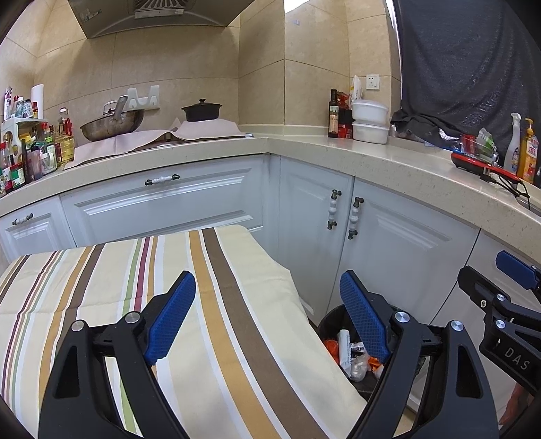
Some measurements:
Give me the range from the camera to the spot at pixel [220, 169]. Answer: approximately 72.9 centimetres
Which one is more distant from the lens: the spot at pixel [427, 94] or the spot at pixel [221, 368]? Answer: the spot at pixel [427, 94]
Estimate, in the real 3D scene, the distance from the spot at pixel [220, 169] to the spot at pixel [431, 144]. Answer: approximately 87.2 centimetres
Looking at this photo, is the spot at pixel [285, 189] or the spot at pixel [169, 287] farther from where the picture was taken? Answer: the spot at pixel [285, 189]
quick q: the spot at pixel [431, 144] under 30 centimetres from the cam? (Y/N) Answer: N
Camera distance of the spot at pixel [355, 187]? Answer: approximately 51.7 centimetres
